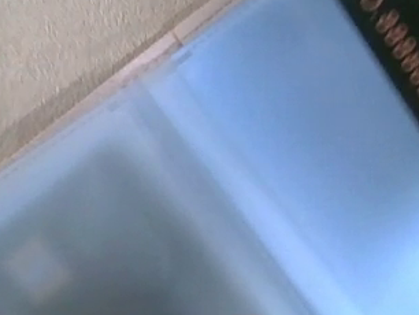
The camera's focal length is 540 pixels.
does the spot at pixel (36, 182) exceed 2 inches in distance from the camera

yes

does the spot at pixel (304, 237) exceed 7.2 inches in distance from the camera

no

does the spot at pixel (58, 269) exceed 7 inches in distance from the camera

no

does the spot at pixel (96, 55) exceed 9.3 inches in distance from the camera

no

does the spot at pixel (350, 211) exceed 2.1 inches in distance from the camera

yes

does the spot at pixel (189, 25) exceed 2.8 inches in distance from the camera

yes

